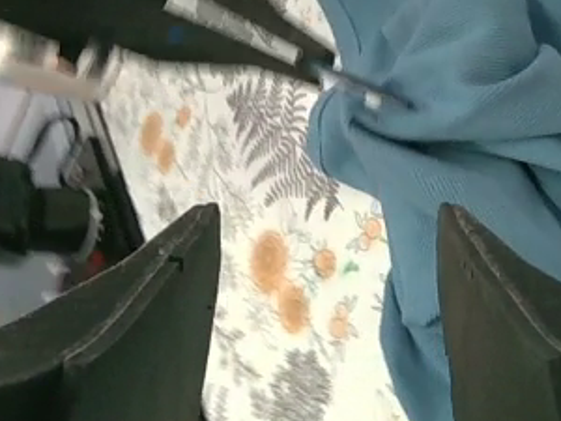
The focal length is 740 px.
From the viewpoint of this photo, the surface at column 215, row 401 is 0.518 meters away.
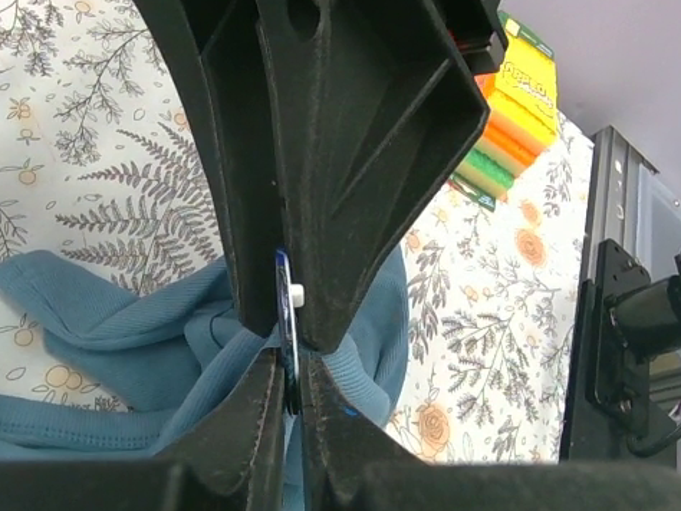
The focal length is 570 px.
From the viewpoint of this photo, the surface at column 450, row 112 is 0.159 meters away.
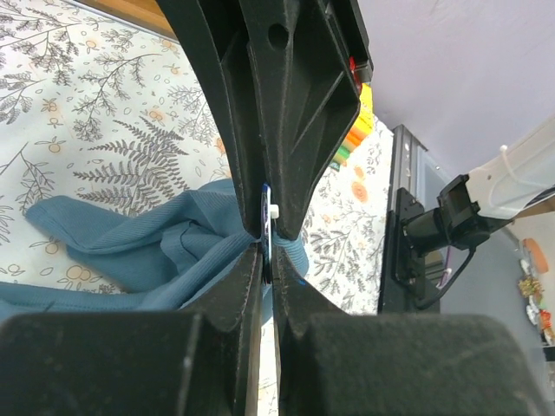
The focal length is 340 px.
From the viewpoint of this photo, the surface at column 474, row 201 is 0.437 meters away.
